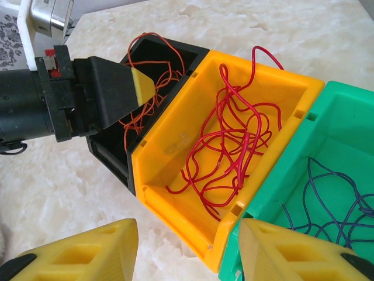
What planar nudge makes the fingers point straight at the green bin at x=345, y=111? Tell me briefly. That's 4.8 inches right and 0.7 inches up.
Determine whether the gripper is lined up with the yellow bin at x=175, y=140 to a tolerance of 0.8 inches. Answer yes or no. No.
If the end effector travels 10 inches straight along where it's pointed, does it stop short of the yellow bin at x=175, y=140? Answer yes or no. No.
